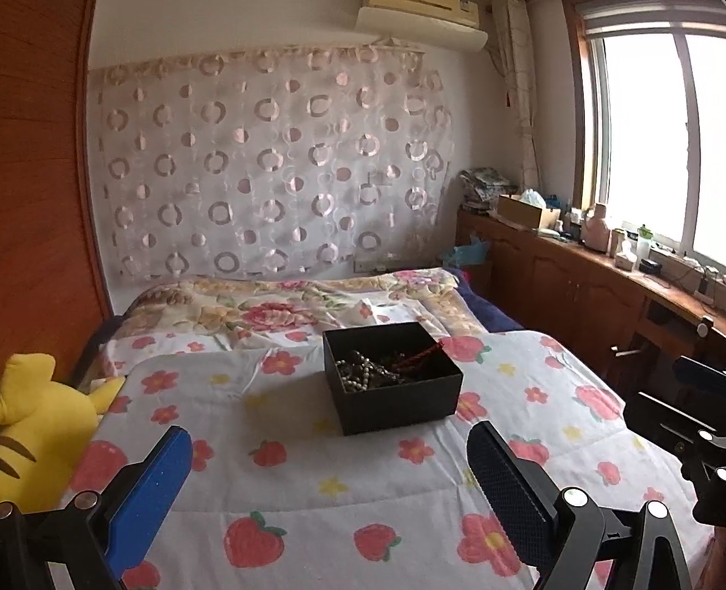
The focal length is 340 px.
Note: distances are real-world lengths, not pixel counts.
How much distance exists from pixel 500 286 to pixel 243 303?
4.830ft

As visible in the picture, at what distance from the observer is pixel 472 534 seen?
0.708 ft

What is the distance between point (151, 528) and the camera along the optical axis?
0.203 ft

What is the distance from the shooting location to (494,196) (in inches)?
81.45

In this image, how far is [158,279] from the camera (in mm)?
1941

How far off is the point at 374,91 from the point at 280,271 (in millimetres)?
1331

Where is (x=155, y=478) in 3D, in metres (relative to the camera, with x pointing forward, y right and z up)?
(0.071, -0.057, -0.050)

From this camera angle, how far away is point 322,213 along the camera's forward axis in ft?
6.941

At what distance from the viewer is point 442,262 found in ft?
6.879

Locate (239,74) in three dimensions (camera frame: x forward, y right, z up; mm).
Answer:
(1650, -691, 1353)

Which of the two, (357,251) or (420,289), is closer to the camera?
(420,289)

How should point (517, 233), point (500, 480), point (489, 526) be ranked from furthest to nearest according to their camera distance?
1. point (517, 233)
2. point (489, 526)
3. point (500, 480)

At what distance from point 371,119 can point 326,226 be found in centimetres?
76.4

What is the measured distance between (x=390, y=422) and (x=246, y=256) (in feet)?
6.366

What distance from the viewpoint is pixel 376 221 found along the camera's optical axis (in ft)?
7.284

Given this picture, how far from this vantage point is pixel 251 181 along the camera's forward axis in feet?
6.296

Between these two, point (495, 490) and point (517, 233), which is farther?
point (517, 233)

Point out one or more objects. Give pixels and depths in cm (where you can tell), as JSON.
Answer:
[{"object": "air conditioner", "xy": [420, 8]}, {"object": "circle-patterned curtain", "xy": [270, 169], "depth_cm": 192.6}, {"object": "cluttered wooden counter", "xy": [608, 280], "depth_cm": 120.3}, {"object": "white sheet", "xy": [331, 509], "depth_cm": 24.0}, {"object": "floral quilt", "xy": [287, 302], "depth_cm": 130.4}, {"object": "yellow plush toy", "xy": [25, 430]}]
